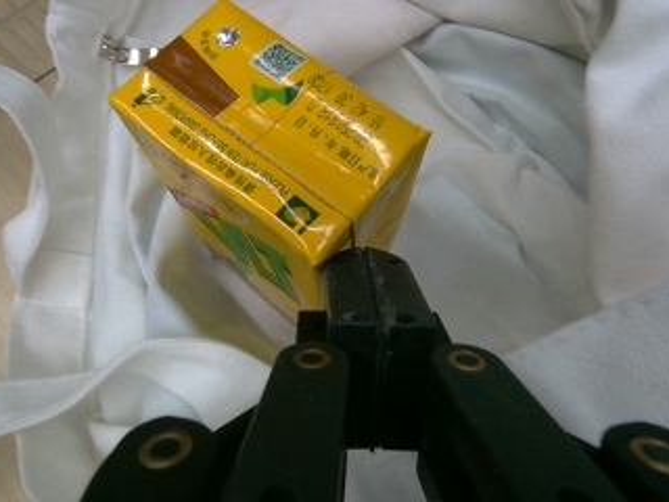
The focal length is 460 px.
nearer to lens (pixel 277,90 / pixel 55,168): pixel 277,90
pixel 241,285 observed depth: 19cm
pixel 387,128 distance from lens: 10cm
